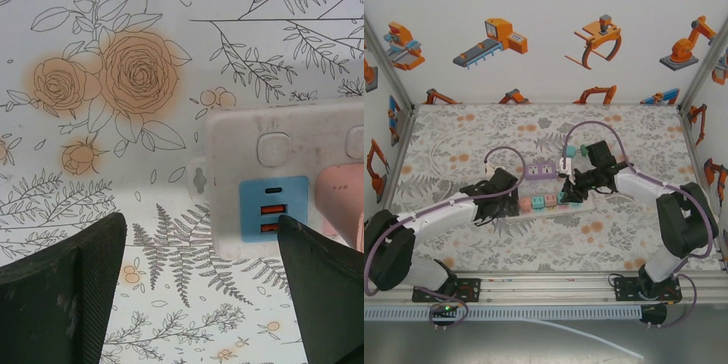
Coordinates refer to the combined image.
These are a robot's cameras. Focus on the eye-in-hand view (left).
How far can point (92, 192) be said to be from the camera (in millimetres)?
177

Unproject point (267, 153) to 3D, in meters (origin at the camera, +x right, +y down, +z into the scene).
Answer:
(0.040, -0.013, 0.136)

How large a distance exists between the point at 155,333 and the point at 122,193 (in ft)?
0.356

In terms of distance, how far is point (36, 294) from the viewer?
72mm

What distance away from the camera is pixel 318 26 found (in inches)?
5.78

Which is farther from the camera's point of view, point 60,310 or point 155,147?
point 155,147

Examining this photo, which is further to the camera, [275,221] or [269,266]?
[269,266]

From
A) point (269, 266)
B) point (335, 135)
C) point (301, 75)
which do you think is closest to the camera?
point (335, 135)

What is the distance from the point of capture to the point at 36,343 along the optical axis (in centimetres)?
7.4

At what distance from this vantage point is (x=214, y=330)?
0.210 m

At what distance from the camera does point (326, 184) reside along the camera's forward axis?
13.3 centimetres

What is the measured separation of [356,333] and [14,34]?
0.187 m

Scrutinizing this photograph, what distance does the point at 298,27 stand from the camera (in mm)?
147

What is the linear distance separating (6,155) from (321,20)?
0.183 metres

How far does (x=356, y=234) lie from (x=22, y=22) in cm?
18.0

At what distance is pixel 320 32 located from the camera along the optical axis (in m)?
0.147

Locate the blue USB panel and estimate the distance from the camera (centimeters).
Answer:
[275,209], 14.6 centimeters

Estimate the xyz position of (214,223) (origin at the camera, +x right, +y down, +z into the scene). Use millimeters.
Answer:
(17, 21, 152)
